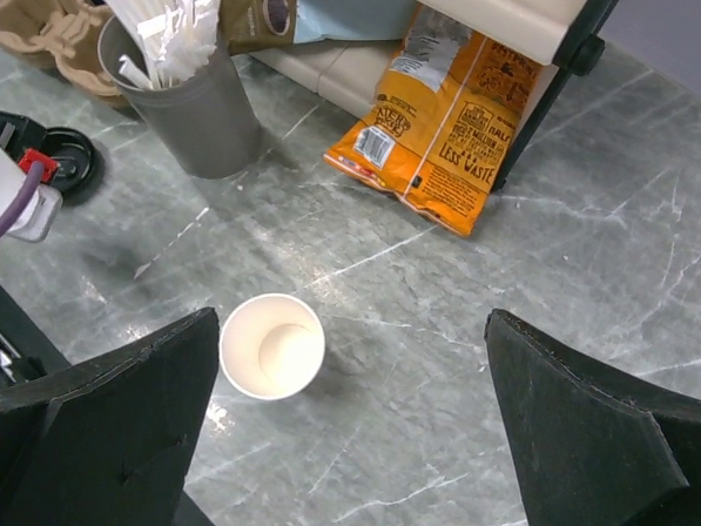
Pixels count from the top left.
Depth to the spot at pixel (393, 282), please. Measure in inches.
The spot at pixel (393, 282) sits about 19.4 in away.
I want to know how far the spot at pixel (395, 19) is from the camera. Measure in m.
0.533 m.
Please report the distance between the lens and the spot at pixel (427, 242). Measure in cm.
Its depth is about 50.3 cm.
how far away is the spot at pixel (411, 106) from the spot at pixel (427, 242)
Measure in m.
0.143 m or so.
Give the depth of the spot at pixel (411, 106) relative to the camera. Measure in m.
It's about 0.465 m away.
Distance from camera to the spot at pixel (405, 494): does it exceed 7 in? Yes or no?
yes
